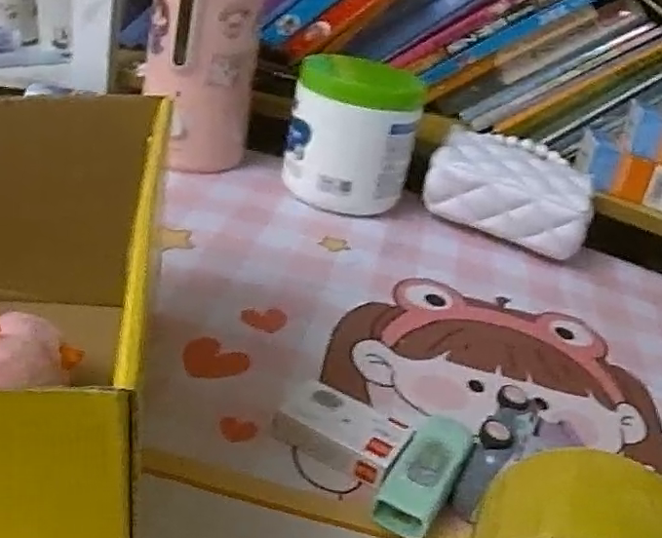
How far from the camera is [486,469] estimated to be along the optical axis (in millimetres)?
284

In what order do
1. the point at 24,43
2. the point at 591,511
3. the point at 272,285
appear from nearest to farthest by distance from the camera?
the point at 591,511 → the point at 272,285 → the point at 24,43

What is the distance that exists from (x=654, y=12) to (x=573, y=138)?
14.6cm

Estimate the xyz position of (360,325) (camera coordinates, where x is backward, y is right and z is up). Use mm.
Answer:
(-413, 17, -32)

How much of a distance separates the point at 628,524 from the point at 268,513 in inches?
5.63

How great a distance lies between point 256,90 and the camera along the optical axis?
61.7 centimetres

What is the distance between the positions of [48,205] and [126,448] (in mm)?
220

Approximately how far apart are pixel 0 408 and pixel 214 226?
34.7 cm

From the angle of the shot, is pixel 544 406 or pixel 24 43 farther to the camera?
pixel 24 43

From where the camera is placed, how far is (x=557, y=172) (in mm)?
544

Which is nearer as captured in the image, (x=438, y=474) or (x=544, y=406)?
(x=438, y=474)

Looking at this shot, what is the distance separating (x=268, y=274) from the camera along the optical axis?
17.36 inches

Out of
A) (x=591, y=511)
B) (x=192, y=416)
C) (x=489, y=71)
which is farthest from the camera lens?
(x=489, y=71)

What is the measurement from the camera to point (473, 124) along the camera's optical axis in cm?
65.9

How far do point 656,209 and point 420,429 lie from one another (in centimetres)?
39.6

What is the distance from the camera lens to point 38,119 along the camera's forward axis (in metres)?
0.320

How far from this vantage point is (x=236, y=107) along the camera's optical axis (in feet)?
1.805

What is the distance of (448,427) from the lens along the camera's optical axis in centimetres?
31.5

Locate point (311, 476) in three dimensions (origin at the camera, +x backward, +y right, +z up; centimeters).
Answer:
(-30.1, -0.8, -8.8)

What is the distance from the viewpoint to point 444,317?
0.437m

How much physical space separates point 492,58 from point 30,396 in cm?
57.7

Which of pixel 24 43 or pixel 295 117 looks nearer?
pixel 295 117

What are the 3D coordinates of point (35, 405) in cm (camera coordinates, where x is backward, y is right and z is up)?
(-14.4, -6.3, -2.8)
